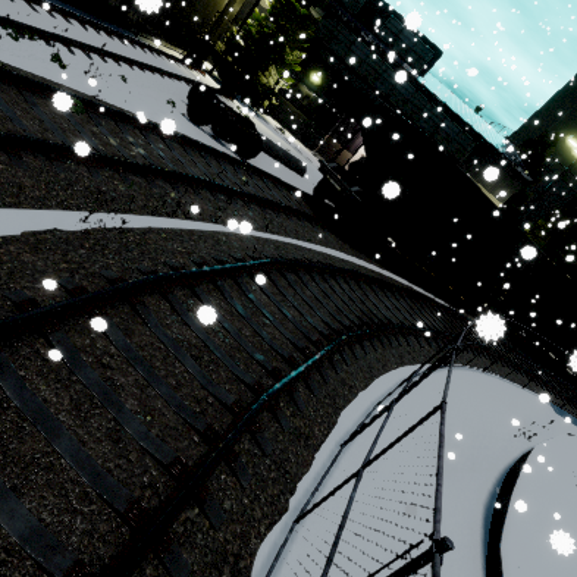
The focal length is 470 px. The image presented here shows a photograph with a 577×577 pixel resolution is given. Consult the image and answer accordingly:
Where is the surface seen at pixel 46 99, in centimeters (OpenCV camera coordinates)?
(-456, -355, 847)

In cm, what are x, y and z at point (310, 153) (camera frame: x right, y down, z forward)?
(141, -932, 3250)

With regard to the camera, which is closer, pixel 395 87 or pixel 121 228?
pixel 121 228

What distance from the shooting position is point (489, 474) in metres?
10.9

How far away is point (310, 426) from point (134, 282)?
308 centimetres

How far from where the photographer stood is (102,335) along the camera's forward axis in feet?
16.0

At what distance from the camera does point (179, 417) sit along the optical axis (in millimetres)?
4781

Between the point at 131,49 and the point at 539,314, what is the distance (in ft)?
78.1

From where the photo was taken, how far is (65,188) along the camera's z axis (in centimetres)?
668

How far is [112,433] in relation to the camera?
4059 mm

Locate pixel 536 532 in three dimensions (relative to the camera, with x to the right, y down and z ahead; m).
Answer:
(4.43, 4.40, 8.87)

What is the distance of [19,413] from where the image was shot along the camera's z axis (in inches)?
141

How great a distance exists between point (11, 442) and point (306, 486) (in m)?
3.37

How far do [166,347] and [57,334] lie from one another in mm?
1390

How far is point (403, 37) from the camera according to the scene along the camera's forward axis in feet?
109

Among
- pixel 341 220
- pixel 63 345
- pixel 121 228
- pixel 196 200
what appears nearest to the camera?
pixel 63 345

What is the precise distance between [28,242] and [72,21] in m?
12.8

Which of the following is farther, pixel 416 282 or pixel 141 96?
pixel 416 282

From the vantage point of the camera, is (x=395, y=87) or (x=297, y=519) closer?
(x=297, y=519)

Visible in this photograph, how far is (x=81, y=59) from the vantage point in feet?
39.9

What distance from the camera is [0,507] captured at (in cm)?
300

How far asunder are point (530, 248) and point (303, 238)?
8.15 m

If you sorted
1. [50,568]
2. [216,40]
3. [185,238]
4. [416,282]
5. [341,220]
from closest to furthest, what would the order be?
1. [50,568]
2. [185,238]
3. [341,220]
4. [416,282]
5. [216,40]
